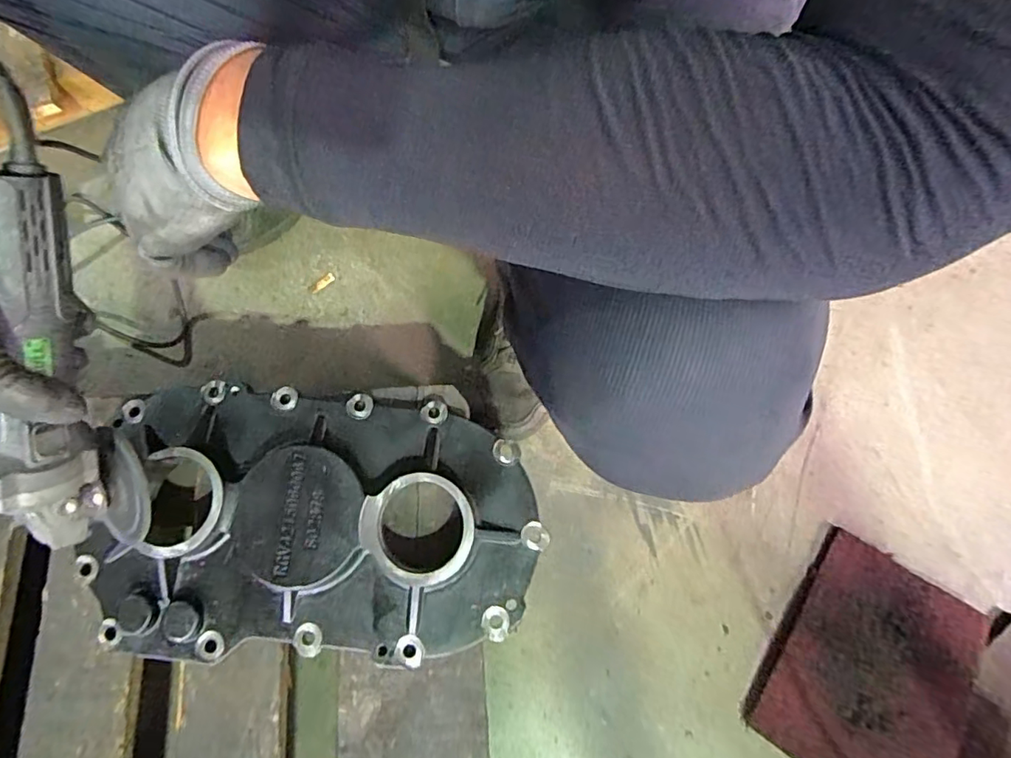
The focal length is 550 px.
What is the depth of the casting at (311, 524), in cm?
47.9
